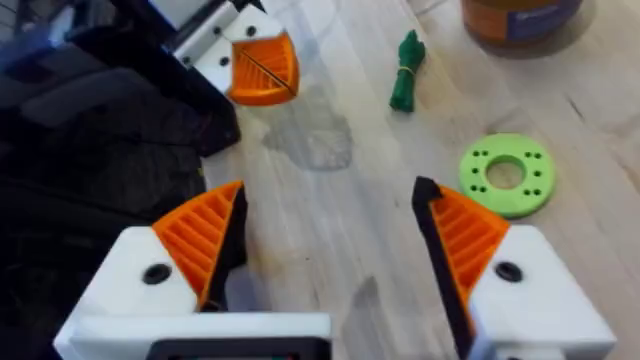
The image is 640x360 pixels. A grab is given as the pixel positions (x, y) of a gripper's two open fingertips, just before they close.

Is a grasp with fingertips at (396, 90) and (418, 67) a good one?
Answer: No

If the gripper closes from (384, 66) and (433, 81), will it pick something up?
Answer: Yes

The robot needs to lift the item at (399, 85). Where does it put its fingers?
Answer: [[391, 75], [425, 76]]

